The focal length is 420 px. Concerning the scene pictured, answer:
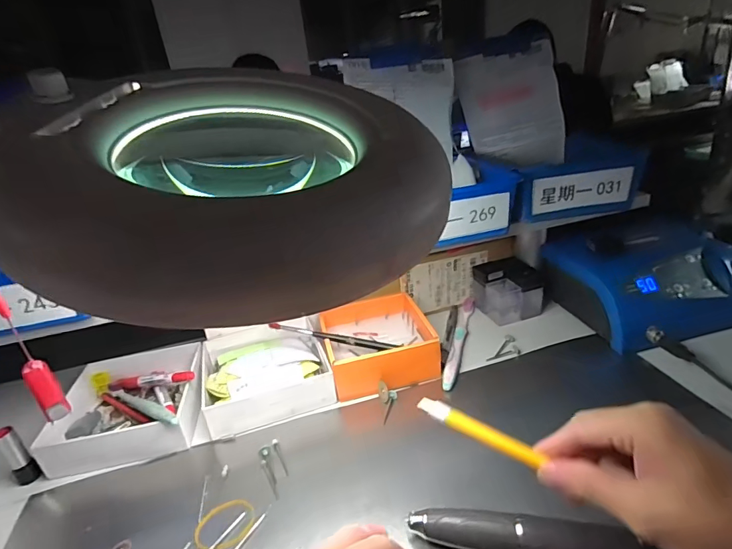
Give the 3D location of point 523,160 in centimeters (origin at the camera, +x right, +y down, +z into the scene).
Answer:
(22.6, -16.4, 60.4)

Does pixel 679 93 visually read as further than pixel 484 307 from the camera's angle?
Yes

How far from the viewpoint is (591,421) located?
10.06 inches

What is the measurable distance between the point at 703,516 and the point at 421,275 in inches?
15.34

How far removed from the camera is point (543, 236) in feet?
1.889

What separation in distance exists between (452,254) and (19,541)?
0.526m

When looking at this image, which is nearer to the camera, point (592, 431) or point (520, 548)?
point (592, 431)

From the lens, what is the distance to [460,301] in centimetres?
59.5

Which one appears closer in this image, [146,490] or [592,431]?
[592,431]

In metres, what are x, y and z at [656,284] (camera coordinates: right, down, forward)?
(0.326, 0.011, 0.475)

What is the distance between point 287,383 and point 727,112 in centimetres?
67.4

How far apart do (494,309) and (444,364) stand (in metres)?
0.121

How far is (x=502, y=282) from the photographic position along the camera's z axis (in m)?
0.562

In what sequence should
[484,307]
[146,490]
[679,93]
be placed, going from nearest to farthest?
[146,490], [484,307], [679,93]

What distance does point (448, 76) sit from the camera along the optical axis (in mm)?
561

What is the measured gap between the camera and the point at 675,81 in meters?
2.116

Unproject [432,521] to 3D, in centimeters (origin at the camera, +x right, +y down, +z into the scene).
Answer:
(4.6, 17.2, 29.8)

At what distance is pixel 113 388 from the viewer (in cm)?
49.9

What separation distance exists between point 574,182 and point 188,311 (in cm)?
43.8

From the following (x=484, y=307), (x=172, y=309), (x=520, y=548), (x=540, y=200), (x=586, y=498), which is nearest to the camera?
(x=172, y=309)

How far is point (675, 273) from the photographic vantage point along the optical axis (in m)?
0.493

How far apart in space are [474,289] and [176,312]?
1.592 feet

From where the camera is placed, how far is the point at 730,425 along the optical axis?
0.378m
